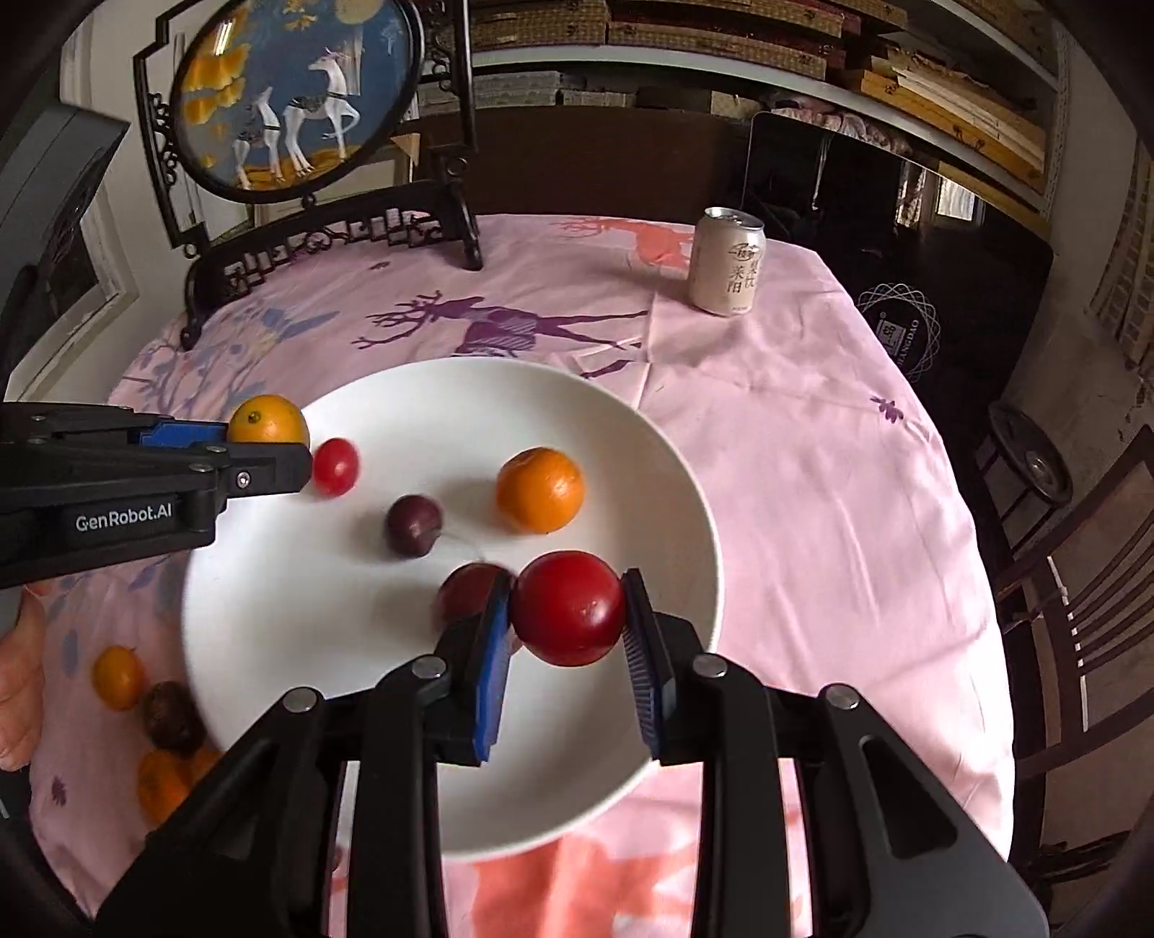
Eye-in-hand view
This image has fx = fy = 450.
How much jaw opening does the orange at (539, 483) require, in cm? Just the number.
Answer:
3.8
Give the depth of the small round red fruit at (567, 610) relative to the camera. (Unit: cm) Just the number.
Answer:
9.9
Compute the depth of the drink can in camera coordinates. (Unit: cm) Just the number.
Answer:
31.9
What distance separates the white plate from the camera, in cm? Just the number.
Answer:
18.4
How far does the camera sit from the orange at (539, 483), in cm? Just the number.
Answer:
18.7
